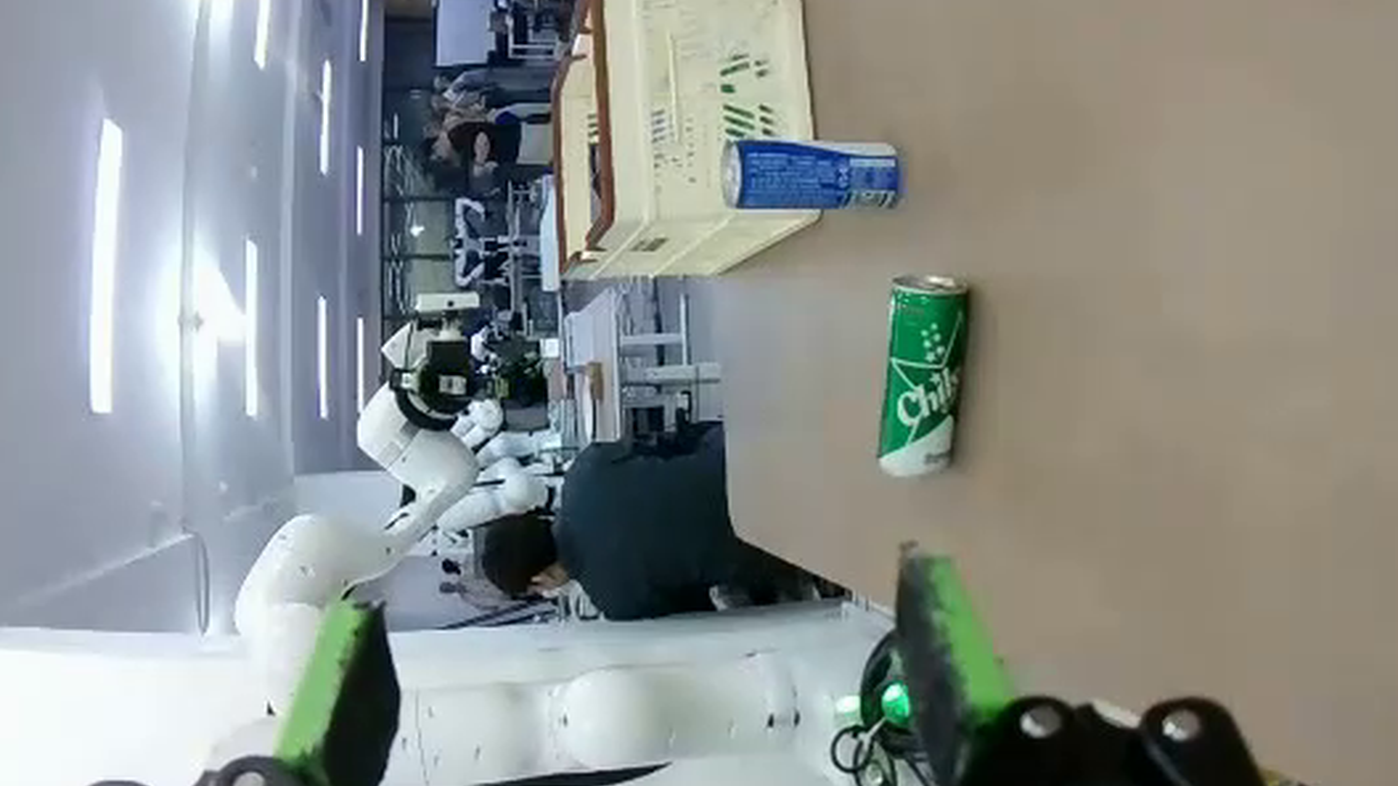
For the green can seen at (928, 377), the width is 2.1 in.
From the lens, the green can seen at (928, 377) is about 24.3 in away.
